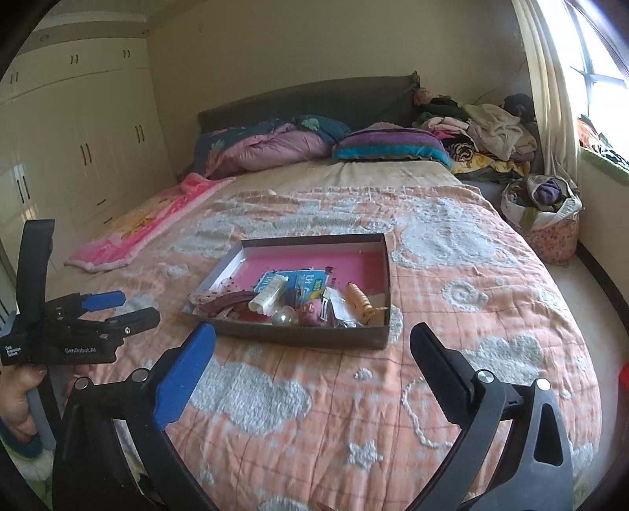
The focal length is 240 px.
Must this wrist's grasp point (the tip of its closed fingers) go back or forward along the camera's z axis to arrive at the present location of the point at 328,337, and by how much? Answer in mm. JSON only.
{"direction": "forward", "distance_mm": 145}

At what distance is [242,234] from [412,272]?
0.426m

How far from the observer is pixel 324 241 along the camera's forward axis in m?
0.467

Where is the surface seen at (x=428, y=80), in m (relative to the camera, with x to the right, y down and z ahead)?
(1.031, -1.570, 1.526)

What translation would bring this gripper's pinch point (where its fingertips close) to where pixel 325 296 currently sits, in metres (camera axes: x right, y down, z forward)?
(0.016, 0.013, 0.173)

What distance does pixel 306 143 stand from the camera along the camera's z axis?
1.303 m

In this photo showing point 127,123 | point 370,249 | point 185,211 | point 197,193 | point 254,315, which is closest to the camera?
point 254,315

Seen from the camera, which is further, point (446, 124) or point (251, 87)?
point (251, 87)

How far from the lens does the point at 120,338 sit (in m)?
0.130

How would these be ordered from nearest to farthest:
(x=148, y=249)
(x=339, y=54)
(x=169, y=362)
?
(x=169, y=362) < (x=148, y=249) < (x=339, y=54)

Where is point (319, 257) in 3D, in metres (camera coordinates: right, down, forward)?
(0.014, 0.000, 0.463)

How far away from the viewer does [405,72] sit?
1562mm

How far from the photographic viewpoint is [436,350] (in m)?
0.085

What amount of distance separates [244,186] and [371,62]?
1.735m

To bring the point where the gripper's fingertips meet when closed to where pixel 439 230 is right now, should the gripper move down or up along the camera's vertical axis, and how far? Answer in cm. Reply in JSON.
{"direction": "up", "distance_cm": 9.6}

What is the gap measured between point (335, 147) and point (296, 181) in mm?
401

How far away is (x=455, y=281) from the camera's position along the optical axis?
1.114 ft

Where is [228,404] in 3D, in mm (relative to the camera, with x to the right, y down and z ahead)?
(-101, 176, 238)

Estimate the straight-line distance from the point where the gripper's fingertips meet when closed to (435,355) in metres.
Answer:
0.067

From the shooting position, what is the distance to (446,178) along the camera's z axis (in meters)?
0.807

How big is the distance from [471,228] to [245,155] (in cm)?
127.0

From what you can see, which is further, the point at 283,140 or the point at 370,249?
the point at 283,140

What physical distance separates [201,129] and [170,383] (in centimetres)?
271.0

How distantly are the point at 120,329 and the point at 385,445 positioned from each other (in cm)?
25.3

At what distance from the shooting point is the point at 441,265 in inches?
15.09

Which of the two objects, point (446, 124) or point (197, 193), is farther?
point (446, 124)

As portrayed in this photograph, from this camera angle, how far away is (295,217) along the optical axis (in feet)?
2.141
